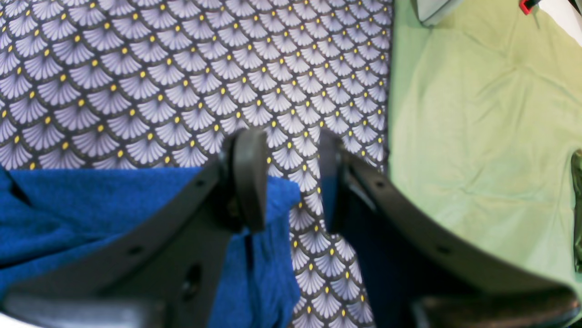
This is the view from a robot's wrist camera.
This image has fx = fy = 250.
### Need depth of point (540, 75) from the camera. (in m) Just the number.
0.481

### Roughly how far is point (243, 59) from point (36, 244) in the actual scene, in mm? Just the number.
230

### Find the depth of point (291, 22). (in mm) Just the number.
301

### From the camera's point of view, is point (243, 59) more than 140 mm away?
Yes

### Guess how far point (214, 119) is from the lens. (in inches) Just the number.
9.7

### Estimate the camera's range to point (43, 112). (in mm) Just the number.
203

